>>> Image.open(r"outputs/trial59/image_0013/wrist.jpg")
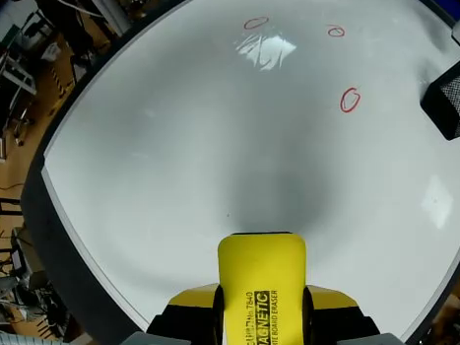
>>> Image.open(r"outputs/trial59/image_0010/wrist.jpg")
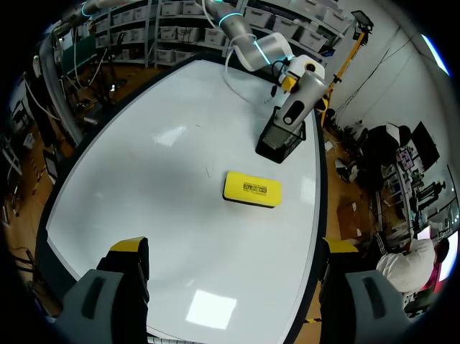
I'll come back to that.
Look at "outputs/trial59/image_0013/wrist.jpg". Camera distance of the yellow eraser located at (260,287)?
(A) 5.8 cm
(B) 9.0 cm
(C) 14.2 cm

B

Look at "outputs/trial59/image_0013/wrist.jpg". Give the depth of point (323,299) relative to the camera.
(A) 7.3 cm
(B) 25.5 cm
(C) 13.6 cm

A

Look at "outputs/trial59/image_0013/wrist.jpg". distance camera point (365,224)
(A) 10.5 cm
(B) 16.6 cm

B

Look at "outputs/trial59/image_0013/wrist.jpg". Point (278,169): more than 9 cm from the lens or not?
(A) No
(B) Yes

B

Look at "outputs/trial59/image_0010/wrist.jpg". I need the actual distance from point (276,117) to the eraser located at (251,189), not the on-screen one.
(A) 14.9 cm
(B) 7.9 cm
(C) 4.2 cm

A

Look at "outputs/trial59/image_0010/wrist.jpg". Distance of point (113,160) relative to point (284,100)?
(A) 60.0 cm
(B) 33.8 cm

A

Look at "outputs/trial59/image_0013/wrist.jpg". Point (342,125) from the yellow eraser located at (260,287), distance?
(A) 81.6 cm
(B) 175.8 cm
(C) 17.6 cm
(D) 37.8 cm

C

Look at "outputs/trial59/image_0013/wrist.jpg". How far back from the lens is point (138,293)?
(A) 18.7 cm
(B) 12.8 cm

A

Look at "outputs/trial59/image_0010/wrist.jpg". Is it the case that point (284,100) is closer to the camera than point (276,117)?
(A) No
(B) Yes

A

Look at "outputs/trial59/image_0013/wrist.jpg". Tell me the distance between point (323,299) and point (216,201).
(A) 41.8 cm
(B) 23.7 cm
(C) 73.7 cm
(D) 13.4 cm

D

